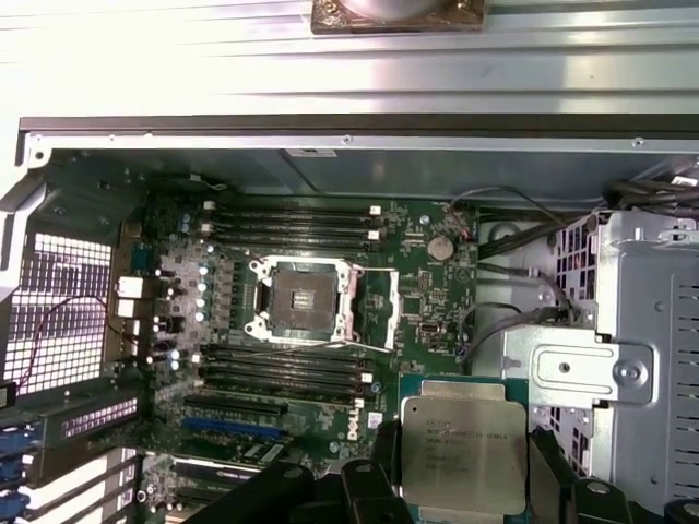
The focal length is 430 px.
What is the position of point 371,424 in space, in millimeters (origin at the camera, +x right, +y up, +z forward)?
(20, -124, 349)

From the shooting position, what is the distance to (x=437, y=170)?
10.85 inches

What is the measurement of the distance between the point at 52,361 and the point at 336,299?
21.4 centimetres

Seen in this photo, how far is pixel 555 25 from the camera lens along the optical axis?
362mm

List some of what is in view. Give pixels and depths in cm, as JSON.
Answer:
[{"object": "metal drive cage", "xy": [612, 329], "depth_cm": 25.2}, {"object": "green board", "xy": [415, 296], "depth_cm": 34.9}, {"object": "cpu", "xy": [464, 450], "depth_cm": 13.9}]

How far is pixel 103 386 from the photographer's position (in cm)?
35.9

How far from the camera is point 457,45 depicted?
14.83 inches

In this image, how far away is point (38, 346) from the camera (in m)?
0.296

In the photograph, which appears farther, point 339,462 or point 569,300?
point 339,462

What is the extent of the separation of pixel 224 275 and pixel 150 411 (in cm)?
14.1

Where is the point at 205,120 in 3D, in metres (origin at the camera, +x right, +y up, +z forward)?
(-0.077, 0.081, 0.233)

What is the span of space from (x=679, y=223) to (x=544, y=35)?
0.219m

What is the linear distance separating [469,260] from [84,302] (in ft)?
0.999

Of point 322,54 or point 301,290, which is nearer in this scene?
point 301,290

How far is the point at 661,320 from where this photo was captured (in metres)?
0.247

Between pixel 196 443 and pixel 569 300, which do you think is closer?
pixel 569 300

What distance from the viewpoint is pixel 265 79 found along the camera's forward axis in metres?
0.406

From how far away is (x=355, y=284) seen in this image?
0.349 meters
